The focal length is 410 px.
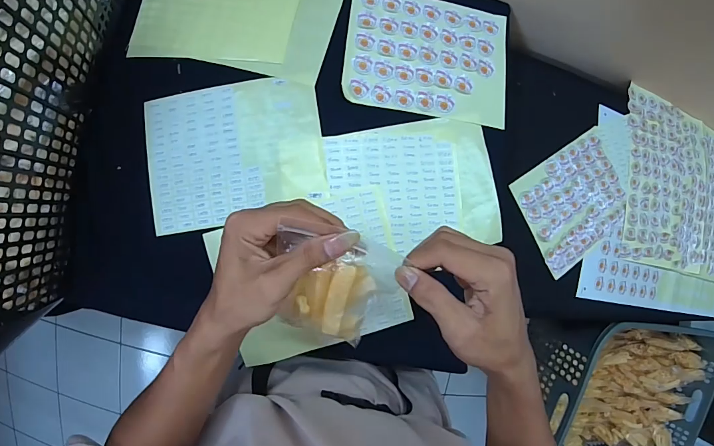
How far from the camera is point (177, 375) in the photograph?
0.961 ft

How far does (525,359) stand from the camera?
10.72 inches

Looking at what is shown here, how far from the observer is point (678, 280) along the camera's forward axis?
624 millimetres

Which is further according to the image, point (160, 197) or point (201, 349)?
point (160, 197)

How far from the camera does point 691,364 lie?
76.6 cm

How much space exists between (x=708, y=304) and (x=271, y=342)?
0.891 metres

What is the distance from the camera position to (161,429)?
0.297 metres

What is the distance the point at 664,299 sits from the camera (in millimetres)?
617

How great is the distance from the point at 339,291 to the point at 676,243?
0.686 meters

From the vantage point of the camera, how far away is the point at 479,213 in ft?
1.584

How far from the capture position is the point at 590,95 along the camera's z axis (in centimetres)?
59.0

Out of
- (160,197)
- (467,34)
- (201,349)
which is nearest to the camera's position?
(201,349)

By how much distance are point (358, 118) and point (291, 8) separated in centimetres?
16.8

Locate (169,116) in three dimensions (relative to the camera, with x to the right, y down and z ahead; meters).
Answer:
(-0.223, -0.128, 0.441)

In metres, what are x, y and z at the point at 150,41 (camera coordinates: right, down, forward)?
(-0.261, -0.233, 0.438)

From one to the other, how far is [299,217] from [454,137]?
0.917ft

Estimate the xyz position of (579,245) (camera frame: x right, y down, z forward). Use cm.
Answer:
(35.1, 3.4, 57.8)

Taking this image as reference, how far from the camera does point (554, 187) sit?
1.881 ft

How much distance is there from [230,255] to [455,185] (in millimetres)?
299

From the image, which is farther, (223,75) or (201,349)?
(223,75)

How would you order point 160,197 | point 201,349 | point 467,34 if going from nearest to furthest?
1. point 201,349
2. point 160,197
3. point 467,34

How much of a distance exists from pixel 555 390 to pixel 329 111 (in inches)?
27.24
